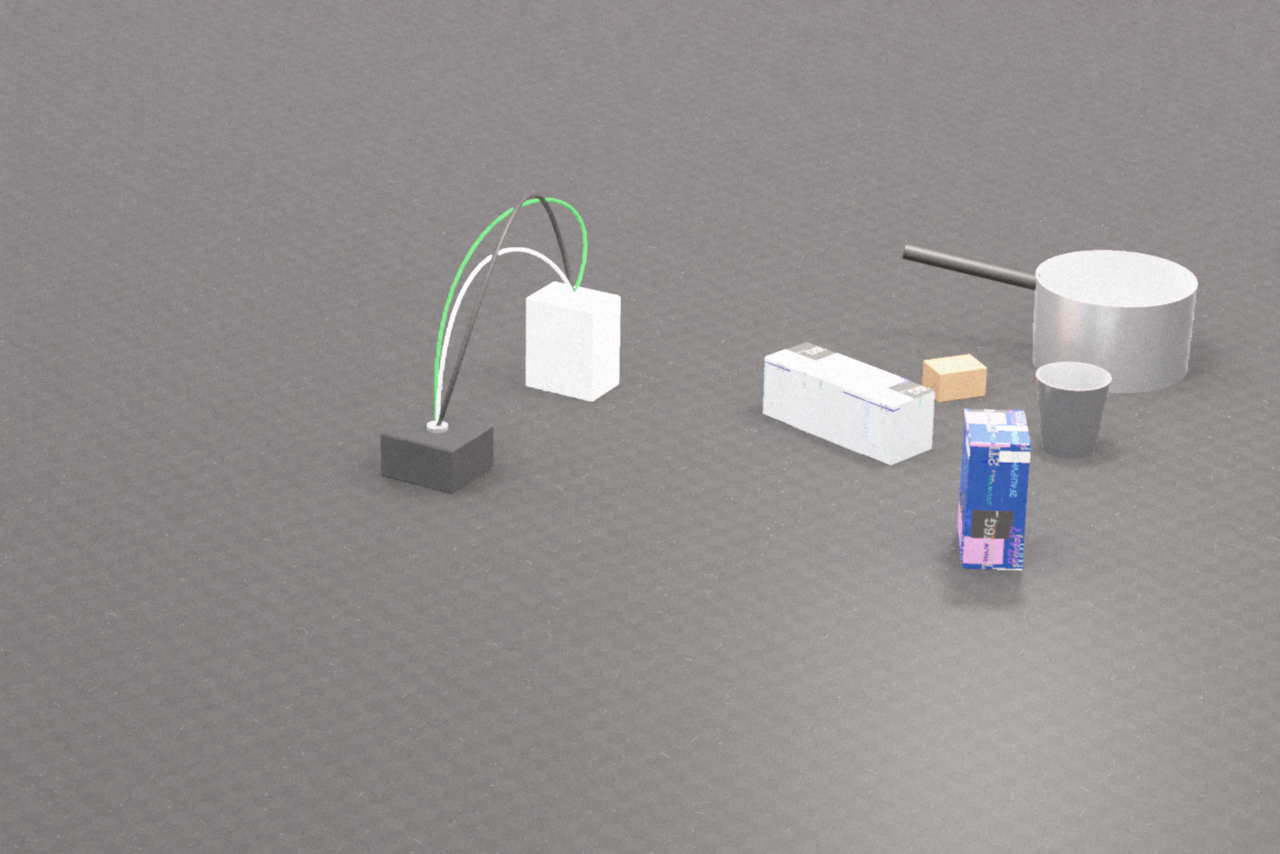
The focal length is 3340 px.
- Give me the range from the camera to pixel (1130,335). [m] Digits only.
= 4.08
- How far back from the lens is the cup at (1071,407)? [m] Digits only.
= 3.89
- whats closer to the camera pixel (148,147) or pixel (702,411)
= pixel (702,411)
